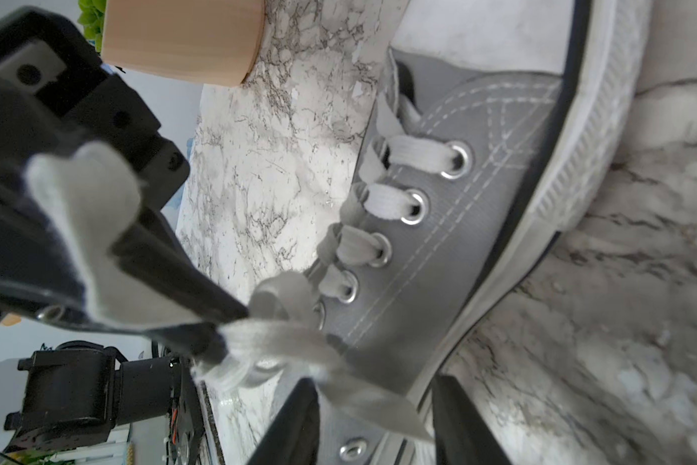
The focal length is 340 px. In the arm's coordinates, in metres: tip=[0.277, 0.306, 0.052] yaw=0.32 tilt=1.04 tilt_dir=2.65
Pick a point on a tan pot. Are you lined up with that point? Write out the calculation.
Tan pot: pixel (186, 5)
Spot straight below the gripper: (398, 392)
Offset right in the image ≈ -0.213 m
Offset up in the image ≈ 0.248 m
Image right, in the arm's axes = (cos(yaw), sin(yaw)) = (cos(0.32), sin(0.32)) = (0.949, 0.315)
Image up, in the arm's axes = (-sin(yaw), cos(yaw)) = (-0.315, 0.949)
Move = offset right × image right + offset up × image up = -0.213 × (0.949, 0.315) + 0.248 × (-0.315, 0.949) = (-0.280, 0.168) m
New position = tip + move = (0.277, 0.306) + (-0.280, 0.168) = (-0.003, 0.474) m
Distance to move = √((-0.280)² + 0.168²) = 0.327 m
Lined up (within 0.02 m)? 0.327 ≥ 0.02, so no
